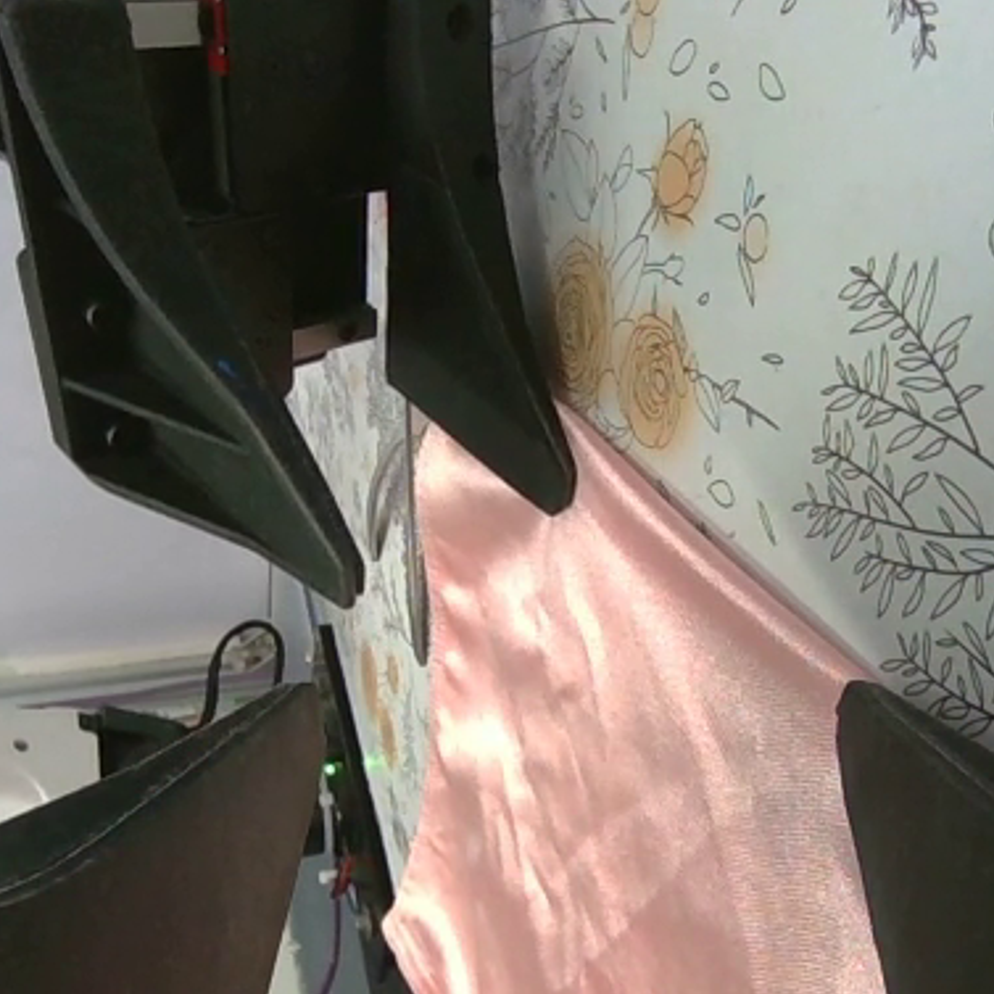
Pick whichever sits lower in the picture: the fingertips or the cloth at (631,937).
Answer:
In the picture, the cloth at (631,937) appears lower than the fingertips.
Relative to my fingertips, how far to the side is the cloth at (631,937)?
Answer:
My estimate is 0.4 inches right.
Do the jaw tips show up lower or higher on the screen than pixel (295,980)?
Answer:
In the image, the jaw tips appear higher than pixel (295,980).
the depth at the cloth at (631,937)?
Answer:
I'd say 9.2 inches.
